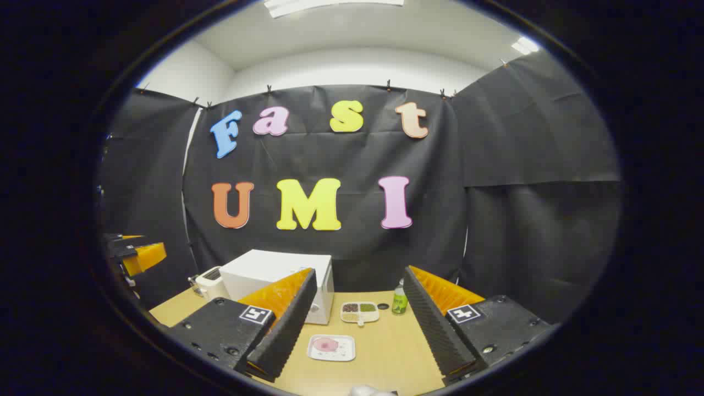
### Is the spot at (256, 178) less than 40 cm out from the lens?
no

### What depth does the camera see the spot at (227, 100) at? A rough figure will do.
75 cm

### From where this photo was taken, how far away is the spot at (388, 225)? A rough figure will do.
91 cm

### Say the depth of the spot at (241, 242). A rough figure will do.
84 cm

